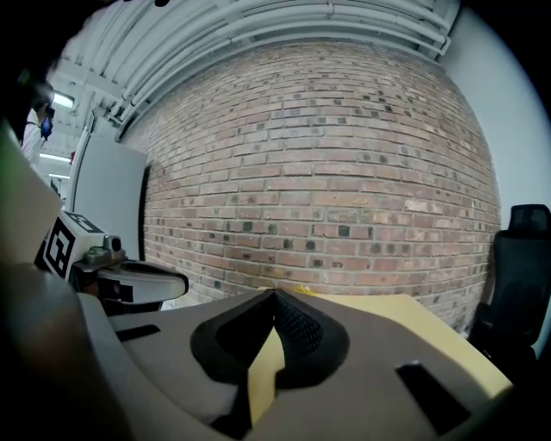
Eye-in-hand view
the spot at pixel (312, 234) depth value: 47.0 centimeters.
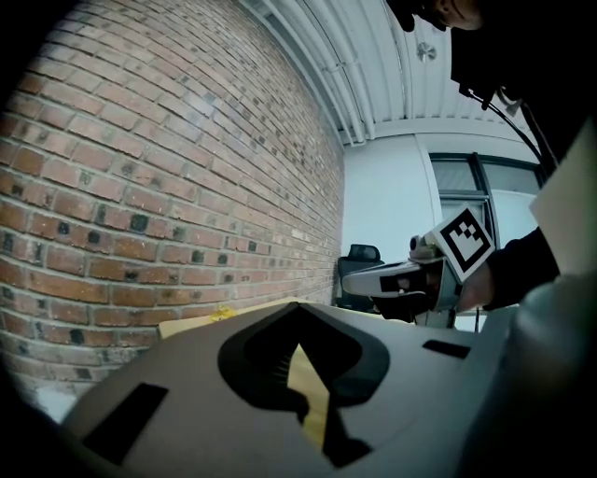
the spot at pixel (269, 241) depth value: 62.3 centimeters.
